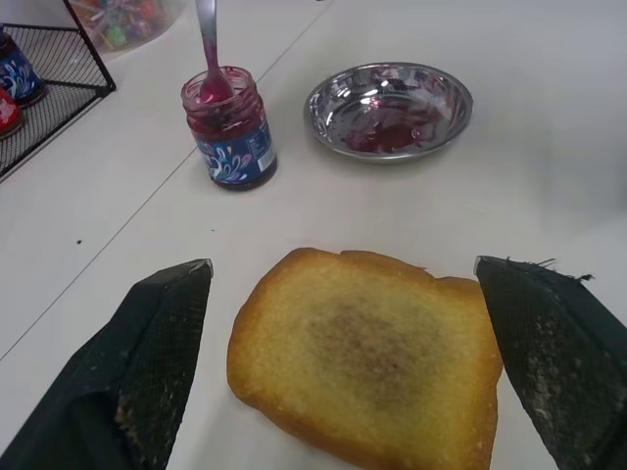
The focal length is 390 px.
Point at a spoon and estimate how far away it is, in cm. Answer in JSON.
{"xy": [217, 88], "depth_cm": 26.5}
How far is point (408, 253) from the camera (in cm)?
26.0
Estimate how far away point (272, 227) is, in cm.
28.8
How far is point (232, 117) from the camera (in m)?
0.266
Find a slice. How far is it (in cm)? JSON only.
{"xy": [366, 354], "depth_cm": 20.0}
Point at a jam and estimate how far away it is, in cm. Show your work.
Pixel: (229, 129)
Edges: (195, 139), (266, 119)
Size in pixels = √((266 - 195)² + (139 - 119)²) = 74 px
Actual size ≈ 5.3 cm
Distance from the camera = focal length · actual size / size in pixels = 390 · 5.3 / 74 = 27.9 cm
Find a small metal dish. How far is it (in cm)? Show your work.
Pixel: (395, 112)
Edges: (305, 113), (471, 113)
Size in pixels = 471 - 305 = 166 px
Actual size ≈ 13.7 cm
Distance from the camera = focal length · actual size / size in pixels = 390 · 13.7 / 166 = 32.2 cm
